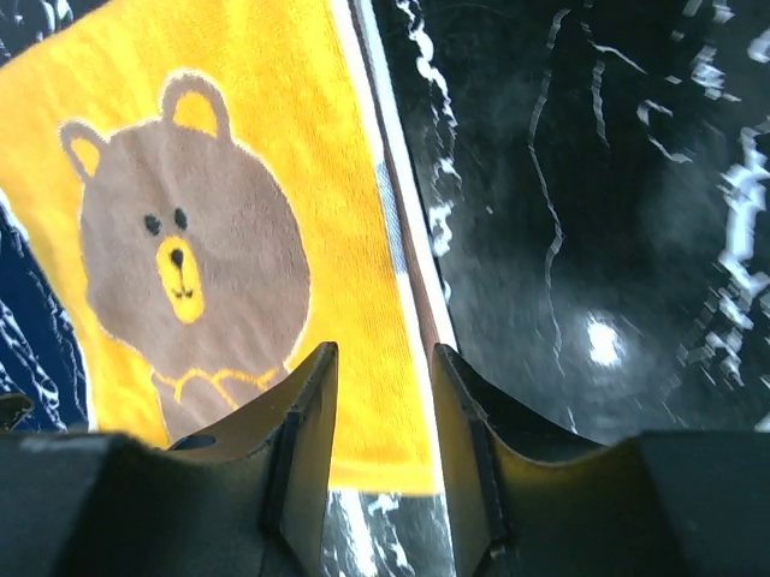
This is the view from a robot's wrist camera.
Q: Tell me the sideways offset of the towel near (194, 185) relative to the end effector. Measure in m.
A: Left by 0.092 m
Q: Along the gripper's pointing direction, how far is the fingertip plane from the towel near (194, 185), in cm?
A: Approx. 10.3 cm
